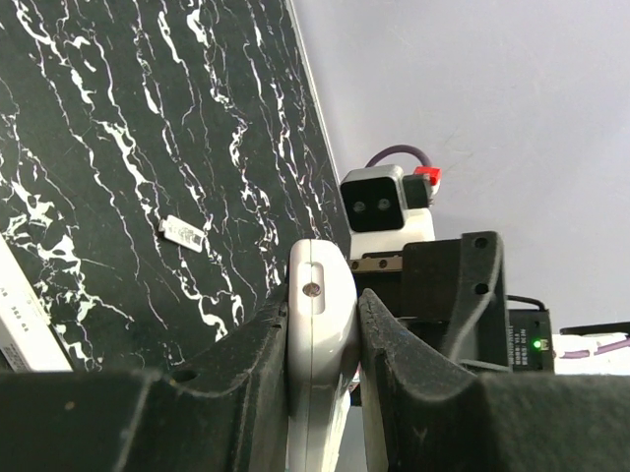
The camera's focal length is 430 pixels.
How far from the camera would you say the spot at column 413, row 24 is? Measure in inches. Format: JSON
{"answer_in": 26.7}
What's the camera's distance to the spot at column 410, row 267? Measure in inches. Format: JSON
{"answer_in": 10.4}
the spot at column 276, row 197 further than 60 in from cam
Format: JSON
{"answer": false}
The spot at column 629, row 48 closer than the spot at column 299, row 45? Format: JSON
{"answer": true}
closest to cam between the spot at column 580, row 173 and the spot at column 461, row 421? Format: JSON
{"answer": "spot at column 461, row 421"}
